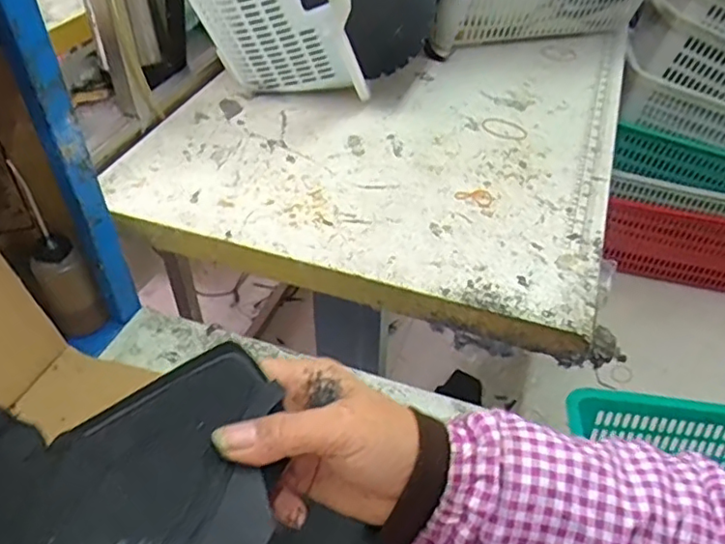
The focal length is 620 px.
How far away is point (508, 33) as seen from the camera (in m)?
0.947

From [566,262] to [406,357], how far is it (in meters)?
0.861

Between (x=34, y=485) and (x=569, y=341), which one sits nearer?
(x=34, y=485)

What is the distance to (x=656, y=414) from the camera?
0.944 m

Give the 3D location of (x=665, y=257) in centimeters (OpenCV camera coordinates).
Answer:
(80.4, -3.9, 164.5)

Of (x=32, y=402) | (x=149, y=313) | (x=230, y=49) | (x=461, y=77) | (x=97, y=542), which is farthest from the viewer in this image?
(x=461, y=77)

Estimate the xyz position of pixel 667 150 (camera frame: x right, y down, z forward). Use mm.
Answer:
(715, -286, 1455)

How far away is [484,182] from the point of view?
70.5 centimetres

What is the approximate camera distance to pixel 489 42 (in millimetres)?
944

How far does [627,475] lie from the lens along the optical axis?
1.096 ft

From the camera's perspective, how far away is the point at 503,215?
26.14 inches

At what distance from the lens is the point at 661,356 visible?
5.120ft

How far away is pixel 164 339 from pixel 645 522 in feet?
1.491

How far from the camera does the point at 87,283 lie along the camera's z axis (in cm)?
58.9

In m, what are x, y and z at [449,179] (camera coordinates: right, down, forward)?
(0.099, -0.106, 0.709)

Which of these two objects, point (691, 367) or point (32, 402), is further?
point (691, 367)

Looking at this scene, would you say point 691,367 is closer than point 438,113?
No

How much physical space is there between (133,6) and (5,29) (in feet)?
1.422

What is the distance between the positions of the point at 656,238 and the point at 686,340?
0.270m

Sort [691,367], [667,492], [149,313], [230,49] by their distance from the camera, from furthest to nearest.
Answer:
[691,367]
[230,49]
[149,313]
[667,492]

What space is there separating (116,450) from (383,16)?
0.670 meters

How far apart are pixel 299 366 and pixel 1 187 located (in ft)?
1.286

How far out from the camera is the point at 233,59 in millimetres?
788
